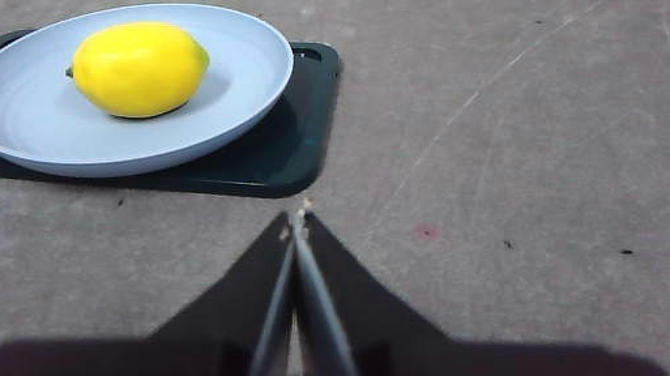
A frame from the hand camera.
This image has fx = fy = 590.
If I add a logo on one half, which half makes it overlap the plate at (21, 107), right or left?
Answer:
left
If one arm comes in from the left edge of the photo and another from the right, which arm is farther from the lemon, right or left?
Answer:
right
